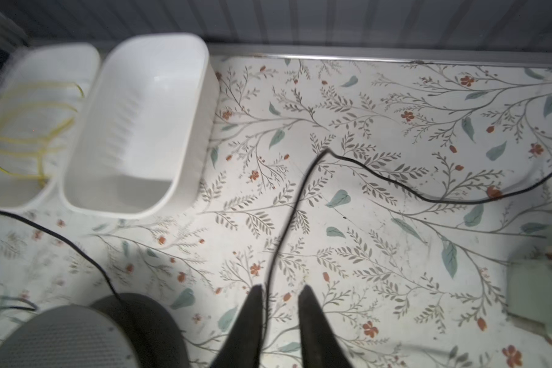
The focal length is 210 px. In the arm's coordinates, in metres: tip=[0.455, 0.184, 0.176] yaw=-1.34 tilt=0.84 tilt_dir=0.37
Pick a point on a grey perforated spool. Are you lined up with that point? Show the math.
Grey perforated spool: pixel (70, 338)
Going straight down, the gripper lands at: (301, 275)
Error right in the picture ~ -0.217 m
Error up in the picture ~ -0.049 m
Picture right, in the arm's axes = (cos(yaw), sin(yaw)) = (cos(-1.34), sin(-1.34)) = (0.229, -0.973)
Picture up, in the arm's axes = (-sin(yaw), cos(yaw)) = (0.973, 0.229)
Move = error right * picture right + error up * picture up = -0.217 * (0.229, -0.973) + (-0.049) * (0.973, 0.229) = (-0.097, 0.200) m
Target = tip + move = (0.455, 0.184) + (-0.097, 0.200) = (0.358, 0.384) m
Length of the move = sqrt((-0.097)**2 + 0.200**2) = 0.222 m
Lined up (within 0.02 m)? 0.222 >= 0.02, so no
